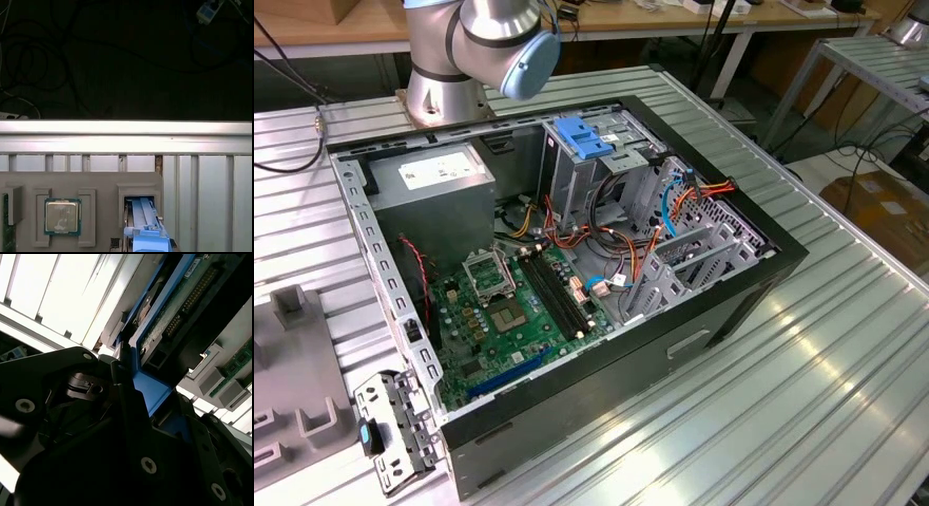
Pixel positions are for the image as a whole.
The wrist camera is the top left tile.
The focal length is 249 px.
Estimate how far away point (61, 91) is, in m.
1.09
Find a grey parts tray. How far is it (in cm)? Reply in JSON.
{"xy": [22, 182], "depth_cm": 26.3}
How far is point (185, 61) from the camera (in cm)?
110.9
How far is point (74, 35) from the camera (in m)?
1.09
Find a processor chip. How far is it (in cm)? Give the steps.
Position in the image: (61, 217)
Endpoints: (44, 216), (80, 217)
Size in the image = sqrt((80 - 44)^2 + (217 - 216)^2) = 36 px
True size ≈ 3.6 cm
Depth = focal length * true size / size in the image = 249 * 3.6 / 36 = 24.9 cm
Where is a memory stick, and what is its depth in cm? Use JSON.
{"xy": [6, 244], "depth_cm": 24.3}
